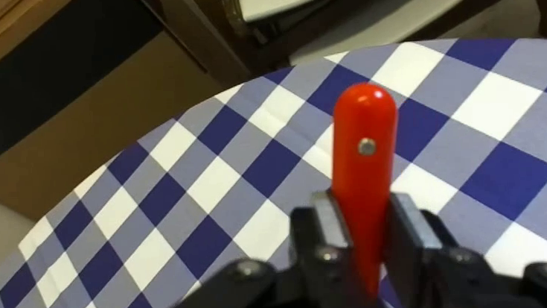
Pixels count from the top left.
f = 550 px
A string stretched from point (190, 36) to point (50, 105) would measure 32.1 cm.
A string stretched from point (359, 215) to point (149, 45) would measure 99.8 cm.
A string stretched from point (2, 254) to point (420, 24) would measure 97.3 cm.
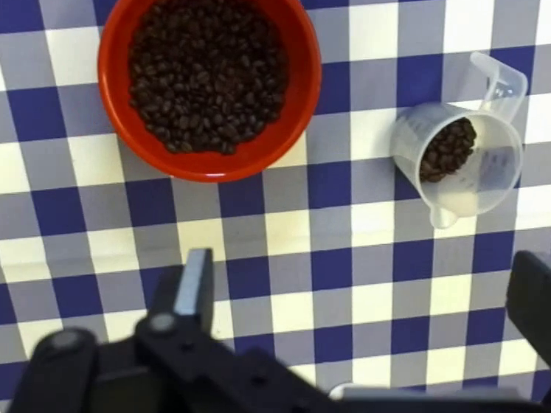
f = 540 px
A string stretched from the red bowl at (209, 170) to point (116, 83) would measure 9.5 cm.
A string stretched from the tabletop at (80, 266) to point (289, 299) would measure 20.1 cm.
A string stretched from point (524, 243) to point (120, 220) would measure 38.9 cm.
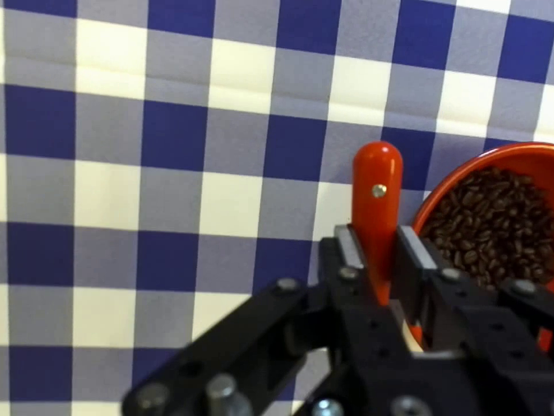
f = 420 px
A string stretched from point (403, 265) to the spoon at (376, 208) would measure 2.2 cm.
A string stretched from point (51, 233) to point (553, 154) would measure 33.0 cm.
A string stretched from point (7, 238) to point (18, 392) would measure 11.1 cm.
